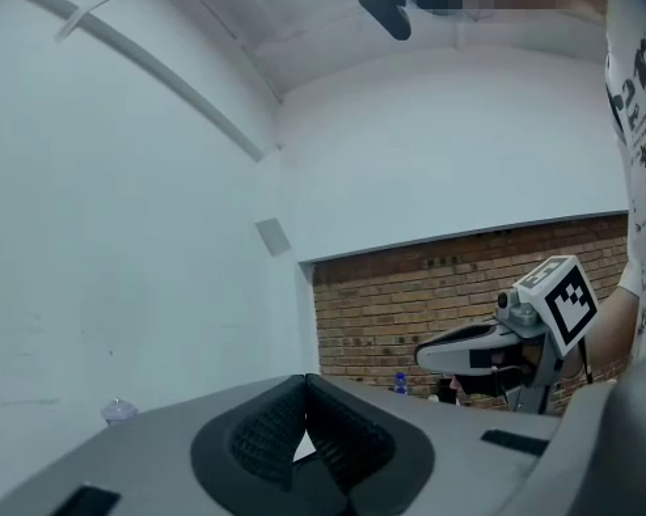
Say whether the spot at pixel 264,359 is located less than 0.5 m from the camera that shot this. Yes or no? No.
distance camera the spot at pixel 298,176
No need to be exact. About 1.49 m.
If I'm looking through this camera, how far away is the spot at pixel 457,318? No need to be exact. About 1.07 m.
Measure how far the spot at pixel 457,318 and the spot at pixel 460,258 are from each other. No need to be exact. About 0.38 m.
I'd like the distance from the camera to the spot at pixel 260,376. No need to be exact. About 0.96 m.
